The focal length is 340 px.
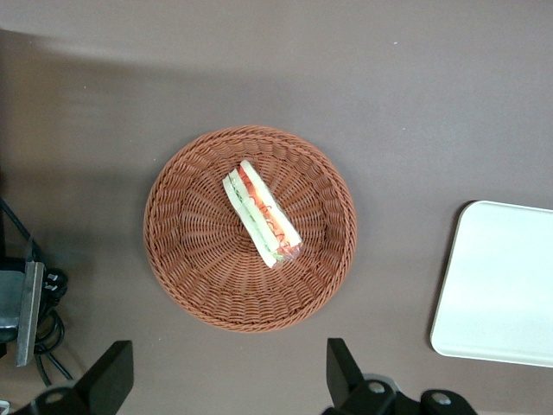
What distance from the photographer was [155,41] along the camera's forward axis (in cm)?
46.9

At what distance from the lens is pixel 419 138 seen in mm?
503

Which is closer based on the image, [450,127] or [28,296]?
[28,296]

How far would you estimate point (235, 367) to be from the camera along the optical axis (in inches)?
22.02

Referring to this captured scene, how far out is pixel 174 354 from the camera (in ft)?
1.811

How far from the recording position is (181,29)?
1.534 feet

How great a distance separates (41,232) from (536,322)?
2.661 ft

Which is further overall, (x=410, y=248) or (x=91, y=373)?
(x=410, y=248)

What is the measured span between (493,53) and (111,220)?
620 mm

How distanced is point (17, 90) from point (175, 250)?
318 mm

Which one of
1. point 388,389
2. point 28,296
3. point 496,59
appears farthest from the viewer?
point 496,59

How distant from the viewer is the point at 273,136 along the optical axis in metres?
0.441

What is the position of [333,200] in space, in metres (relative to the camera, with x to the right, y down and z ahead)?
(0.077, -0.017, 0.475)

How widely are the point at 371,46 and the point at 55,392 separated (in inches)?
20.39

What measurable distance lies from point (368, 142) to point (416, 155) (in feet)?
0.255

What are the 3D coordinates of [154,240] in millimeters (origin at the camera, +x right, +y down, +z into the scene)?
(-174, 40, 466)

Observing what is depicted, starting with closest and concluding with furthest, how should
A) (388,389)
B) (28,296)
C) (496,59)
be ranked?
(388,389), (28,296), (496,59)

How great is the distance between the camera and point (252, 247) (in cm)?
50.8

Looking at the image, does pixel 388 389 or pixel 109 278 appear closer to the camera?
pixel 388 389

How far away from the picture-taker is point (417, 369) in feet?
1.871

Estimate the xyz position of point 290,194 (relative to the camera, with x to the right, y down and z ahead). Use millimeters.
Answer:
(17, -25, 496)

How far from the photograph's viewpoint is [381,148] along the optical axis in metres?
0.504

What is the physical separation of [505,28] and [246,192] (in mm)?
440
